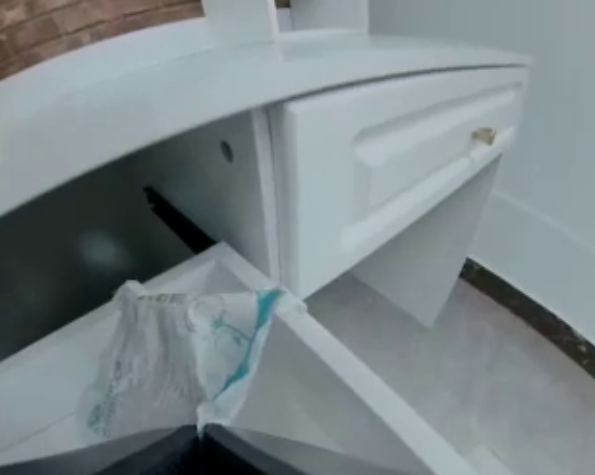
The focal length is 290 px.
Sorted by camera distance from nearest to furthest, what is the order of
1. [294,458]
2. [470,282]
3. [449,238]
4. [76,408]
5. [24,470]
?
[24,470], [294,458], [76,408], [449,238], [470,282]

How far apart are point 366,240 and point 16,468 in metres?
0.265

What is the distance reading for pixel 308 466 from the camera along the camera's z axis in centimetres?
6.5

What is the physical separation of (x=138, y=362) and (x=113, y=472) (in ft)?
0.244

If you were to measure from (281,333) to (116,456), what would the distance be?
0.126 m

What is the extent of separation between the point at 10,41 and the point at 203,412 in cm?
78.0

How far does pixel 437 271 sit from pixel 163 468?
879 millimetres

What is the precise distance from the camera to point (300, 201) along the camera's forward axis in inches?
7.08

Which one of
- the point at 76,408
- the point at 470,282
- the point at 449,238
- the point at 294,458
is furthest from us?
the point at 470,282

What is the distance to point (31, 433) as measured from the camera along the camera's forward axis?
0.130 m

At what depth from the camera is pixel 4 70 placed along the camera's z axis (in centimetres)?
38.4

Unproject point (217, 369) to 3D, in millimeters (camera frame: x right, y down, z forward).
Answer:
(-32, 56, 111)

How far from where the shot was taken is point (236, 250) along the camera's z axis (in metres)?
0.239

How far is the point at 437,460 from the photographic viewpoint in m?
0.121

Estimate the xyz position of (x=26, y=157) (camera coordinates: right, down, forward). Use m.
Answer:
(-0.093, -0.034, 0.075)

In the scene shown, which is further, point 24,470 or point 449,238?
point 449,238

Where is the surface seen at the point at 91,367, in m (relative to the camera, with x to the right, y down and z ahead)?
(-0.144, 0.093, 0.160)

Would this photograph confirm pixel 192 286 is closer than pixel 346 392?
No

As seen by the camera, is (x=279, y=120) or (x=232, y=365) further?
(x=279, y=120)

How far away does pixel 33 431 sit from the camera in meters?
0.131

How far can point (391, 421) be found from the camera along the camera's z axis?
0.435 feet

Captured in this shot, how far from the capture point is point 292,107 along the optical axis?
0.144 m

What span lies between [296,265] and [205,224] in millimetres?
112
